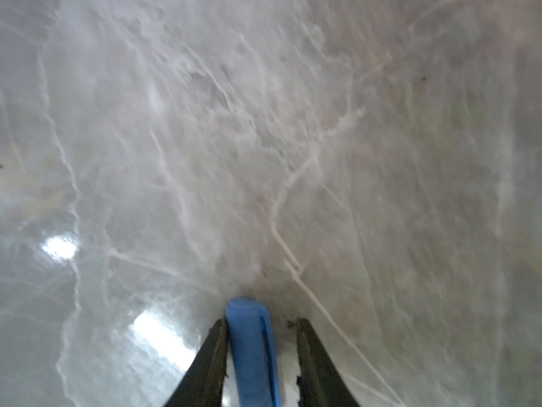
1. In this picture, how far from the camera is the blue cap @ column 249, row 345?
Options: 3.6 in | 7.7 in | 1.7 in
3.6 in
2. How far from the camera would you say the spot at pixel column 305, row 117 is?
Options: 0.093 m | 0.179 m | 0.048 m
0.093 m
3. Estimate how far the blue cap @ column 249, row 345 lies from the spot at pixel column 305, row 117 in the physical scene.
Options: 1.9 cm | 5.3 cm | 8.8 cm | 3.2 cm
8.8 cm
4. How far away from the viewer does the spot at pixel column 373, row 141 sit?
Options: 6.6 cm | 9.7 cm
9.7 cm
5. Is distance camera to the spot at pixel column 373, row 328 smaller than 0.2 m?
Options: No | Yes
Yes
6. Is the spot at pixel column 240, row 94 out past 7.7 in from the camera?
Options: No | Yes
No
